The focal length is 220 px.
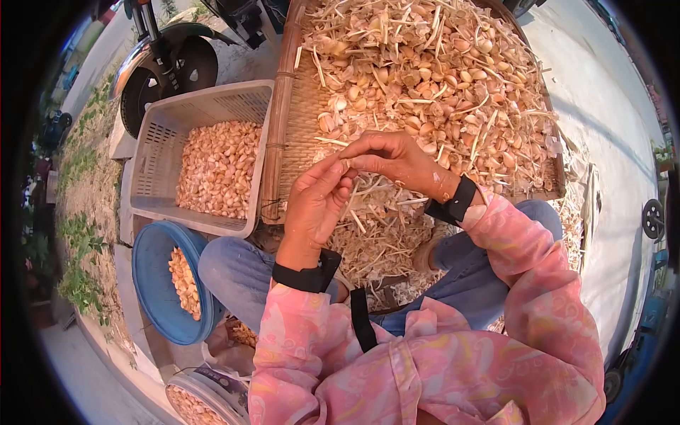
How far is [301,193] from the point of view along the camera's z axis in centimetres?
25.3

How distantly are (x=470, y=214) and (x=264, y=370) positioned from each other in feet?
1.096

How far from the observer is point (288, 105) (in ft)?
1.095

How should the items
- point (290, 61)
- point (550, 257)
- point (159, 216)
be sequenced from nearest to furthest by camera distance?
point (550, 257)
point (290, 61)
point (159, 216)

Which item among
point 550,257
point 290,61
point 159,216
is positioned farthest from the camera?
point 159,216

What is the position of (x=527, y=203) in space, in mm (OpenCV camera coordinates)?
(299, -26, 285)

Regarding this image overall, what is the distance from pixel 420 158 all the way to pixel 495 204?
0.378 ft

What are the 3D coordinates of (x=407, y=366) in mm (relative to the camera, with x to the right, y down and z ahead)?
(61, 171, 202)

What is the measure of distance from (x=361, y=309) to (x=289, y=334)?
17.9 centimetres

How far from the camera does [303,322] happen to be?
10.21 inches

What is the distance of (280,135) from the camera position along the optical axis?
0.339 metres

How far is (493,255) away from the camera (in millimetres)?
280

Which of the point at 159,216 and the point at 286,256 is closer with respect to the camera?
the point at 286,256

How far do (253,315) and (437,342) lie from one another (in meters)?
0.307

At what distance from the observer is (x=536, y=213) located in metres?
0.260

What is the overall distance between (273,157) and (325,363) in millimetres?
373

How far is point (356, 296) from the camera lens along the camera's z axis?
0.452 metres

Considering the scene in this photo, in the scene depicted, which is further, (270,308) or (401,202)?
(401,202)

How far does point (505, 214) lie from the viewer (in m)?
0.225

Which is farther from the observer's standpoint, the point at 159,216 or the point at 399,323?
the point at 159,216

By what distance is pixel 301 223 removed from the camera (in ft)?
0.803

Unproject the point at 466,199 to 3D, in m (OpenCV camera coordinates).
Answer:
(0.137, -0.023, 0.240)

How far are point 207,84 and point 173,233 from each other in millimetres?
720
